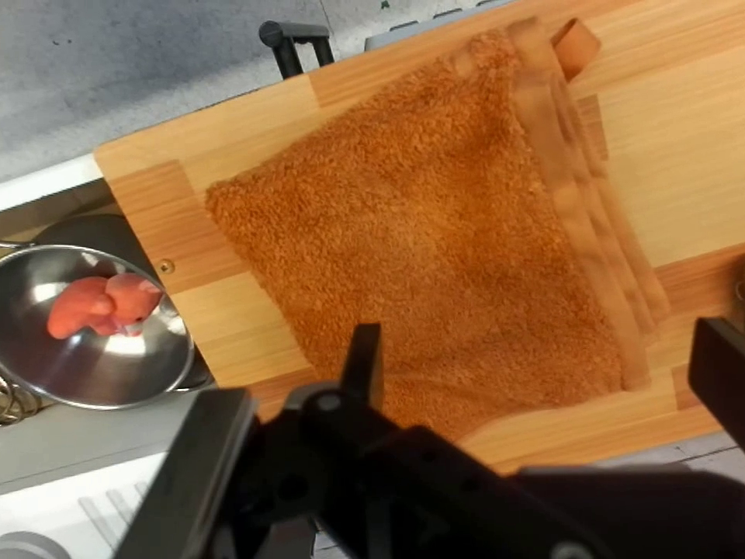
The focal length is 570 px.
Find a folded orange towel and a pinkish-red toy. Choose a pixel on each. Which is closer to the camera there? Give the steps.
Folded orange towel: pixel (430, 225), depth ≈ 25.5 cm
Pinkish-red toy: pixel (104, 304), depth ≈ 34.9 cm
Depths: 25.5 < 34.9
Closer to the camera: folded orange towel
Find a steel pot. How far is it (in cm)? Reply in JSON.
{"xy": [20, 356], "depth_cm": 34.9}
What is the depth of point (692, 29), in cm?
23.8
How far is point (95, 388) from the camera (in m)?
0.366
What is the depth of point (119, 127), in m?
0.801
